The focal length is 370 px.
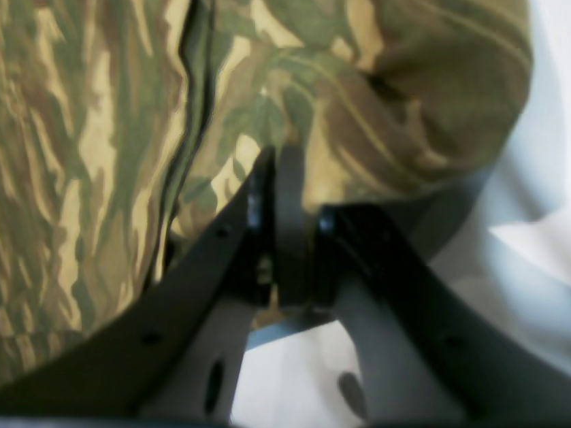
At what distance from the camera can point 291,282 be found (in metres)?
0.097

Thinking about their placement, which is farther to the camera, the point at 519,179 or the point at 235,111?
the point at 235,111

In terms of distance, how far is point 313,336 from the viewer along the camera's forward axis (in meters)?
0.148

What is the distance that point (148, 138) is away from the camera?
7.17 inches

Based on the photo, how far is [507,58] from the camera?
0.293 feet

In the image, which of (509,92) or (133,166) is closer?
(509,92)

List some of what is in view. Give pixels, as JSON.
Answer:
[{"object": "camouflage cloth", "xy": [68, 131]}]

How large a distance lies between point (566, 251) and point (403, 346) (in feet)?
0.220

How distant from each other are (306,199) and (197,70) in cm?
9.8

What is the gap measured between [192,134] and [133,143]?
4.3cm

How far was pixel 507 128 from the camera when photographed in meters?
0.094

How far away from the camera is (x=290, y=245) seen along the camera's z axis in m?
0.095

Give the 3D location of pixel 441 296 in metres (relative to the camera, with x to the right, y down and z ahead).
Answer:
(0.028, 0.015, 0.066)

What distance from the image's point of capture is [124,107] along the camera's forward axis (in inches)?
7.61

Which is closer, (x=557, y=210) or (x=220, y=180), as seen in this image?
(x=557, y=210)

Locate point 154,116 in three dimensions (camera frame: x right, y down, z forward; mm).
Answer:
(-62, -47, 179)

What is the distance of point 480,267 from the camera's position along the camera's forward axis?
0.359ft

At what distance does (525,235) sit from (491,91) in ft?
0.135
